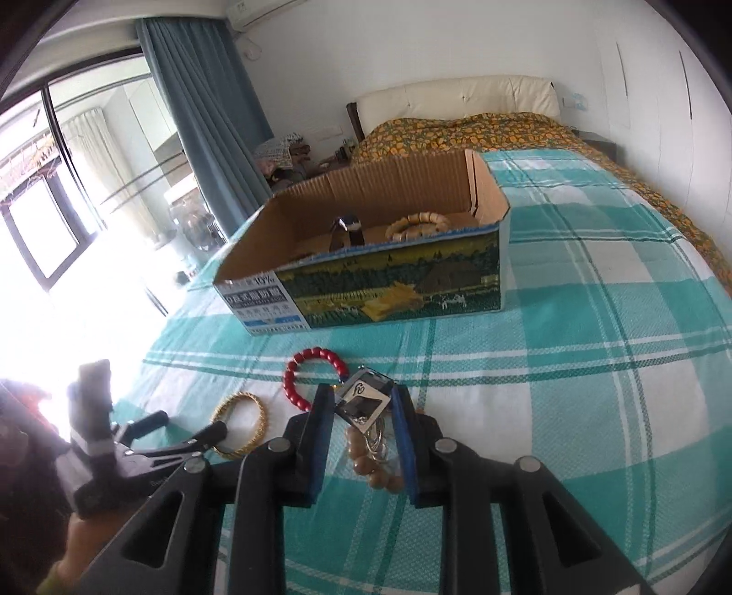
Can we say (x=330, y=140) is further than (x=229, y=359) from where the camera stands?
Yes

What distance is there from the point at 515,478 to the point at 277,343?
0.26 m

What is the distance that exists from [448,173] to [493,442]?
31.3 centimetres

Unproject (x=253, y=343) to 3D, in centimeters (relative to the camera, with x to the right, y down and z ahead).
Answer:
(-12.1, 3.0, 30.1)

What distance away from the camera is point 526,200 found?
337 millimetres

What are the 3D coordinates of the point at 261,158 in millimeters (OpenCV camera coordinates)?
(-831, -1320, 1970)

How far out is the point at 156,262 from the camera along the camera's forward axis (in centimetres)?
237.0

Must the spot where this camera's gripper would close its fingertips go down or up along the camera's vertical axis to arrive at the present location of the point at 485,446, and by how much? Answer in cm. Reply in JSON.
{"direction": "down", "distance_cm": 4.6}

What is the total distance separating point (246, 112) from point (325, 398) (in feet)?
8.93

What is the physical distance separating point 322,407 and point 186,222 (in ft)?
8.99

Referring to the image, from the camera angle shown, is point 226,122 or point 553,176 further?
point 226,122

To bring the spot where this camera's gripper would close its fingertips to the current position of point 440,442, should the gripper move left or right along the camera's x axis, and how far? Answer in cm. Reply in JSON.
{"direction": "right", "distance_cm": 2.5}

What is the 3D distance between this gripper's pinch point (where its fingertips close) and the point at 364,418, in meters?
0.01

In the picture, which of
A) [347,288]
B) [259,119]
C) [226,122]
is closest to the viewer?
[347,288]

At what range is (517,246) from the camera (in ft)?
0.90

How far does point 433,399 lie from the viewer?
0.627ft

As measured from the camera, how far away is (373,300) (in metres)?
0.24

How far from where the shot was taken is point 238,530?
4.6 cm

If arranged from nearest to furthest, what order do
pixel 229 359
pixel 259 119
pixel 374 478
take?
1. pixel 374 478
2. pixel 229 359
3. pixel 259 119

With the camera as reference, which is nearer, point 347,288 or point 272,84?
point 347,288

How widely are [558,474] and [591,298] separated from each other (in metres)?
0.16

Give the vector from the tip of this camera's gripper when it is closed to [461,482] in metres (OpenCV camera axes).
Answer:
(0.026, 0.008, -0.066)

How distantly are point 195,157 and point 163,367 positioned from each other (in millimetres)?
1629

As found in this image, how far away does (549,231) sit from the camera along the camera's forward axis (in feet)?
0.90

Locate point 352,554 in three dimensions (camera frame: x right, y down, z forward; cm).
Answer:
(-0.5, 14.5, 12.6)

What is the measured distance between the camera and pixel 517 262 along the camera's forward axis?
0.26 metres

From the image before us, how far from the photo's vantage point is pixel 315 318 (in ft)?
0.88
